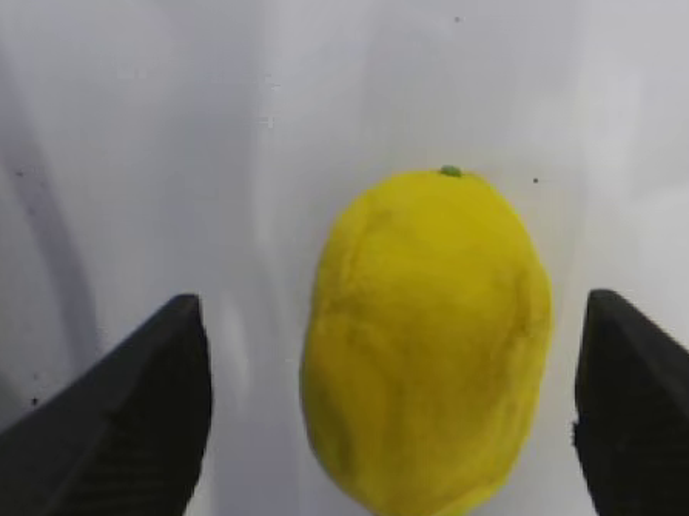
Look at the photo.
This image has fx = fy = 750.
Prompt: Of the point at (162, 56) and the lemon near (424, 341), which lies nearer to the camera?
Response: the lemon near (424, 341)

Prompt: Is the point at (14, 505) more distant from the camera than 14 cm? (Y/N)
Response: N

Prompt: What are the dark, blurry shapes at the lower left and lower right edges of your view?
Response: They look like the fingers of my gripper.

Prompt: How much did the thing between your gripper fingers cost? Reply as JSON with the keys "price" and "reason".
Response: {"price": null, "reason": "I can't tell what it cost from the image; no price is shown."}

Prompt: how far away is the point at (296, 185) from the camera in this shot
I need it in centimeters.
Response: 18.1 cm

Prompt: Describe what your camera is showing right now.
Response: A rounded yellow object with a small green spot at its top end, resembling a lemon or similar fruit, rests on a pale grey-white surface. Two dark, blurry gripper fingers reach in from the lower left and lower right, on either side of it. The surface has a few small dark specks and some soft shadows.

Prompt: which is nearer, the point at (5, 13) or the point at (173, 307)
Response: the point at (173, 307)

